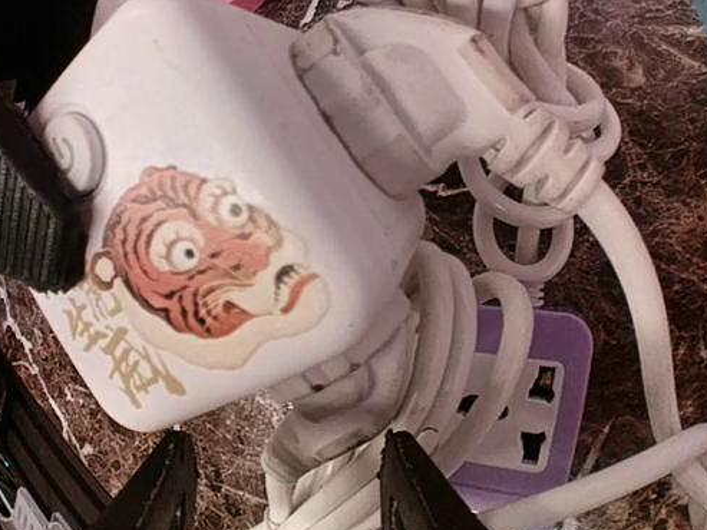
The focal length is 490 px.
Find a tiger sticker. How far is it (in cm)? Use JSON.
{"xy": [217, 282], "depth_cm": 6.3}
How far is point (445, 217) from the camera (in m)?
0.18
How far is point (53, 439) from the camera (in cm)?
29.8
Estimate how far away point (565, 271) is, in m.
0.15
